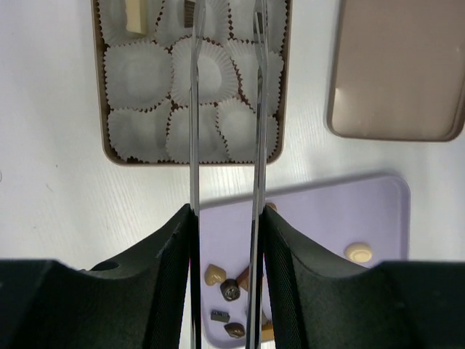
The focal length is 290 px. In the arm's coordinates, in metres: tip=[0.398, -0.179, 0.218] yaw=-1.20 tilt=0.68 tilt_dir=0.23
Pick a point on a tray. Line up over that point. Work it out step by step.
Tray: at (339, 214)
Going straight down, the gripper lands at: (211, 162)
Offset right in the picture: about 0.176 m
Offset up in the picture: about -0.081 m
Picture right, in the arm's axes = (cos(yaw), sin(yaw)) = (cos(-1.20), sin(-1.20)) = (0.362, -0.932)
Picture up, in the arm's axes = (-sin(yaw), cos(yaw)) = (0.932, 0.362)
Move = offset right * picture right + offset up * picture up = 0.176 * (0.362, -0.932) + (-0.081) * (0.932, 0.362) = (-0.012, -0.193) m
Target = tip + move = (0.398, -0.179) + (-0.012, -0.193) = (0.386, -0.372) m
Distance to move = sqrt((-0.012)^2 + (-0.193)^2) = 0.193 m
Already lined up (within 0.02 m)? 0.193 >= 0.02, so no
